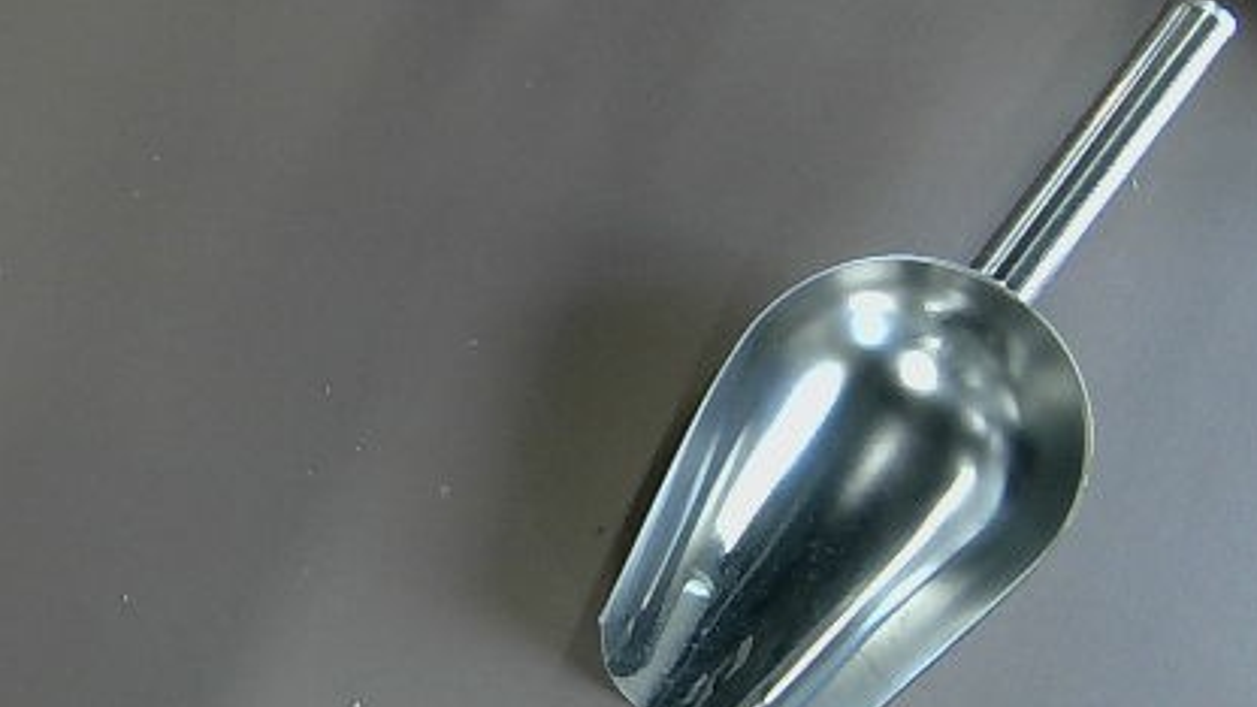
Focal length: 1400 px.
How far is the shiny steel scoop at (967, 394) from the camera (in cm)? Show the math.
True size ≈ 8.6 cm
Opposite edges: (839, 266), (1074, 501)
Size in pixels = √((1074 - 839)² + (501 - 266)²) = 332 px
Distance = focal length · true size / size in pixels = 1400 · 8.6 / 332 = 36.3 cm
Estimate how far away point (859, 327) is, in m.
0.377
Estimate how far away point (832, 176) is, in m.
0.413
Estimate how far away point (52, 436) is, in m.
0.391
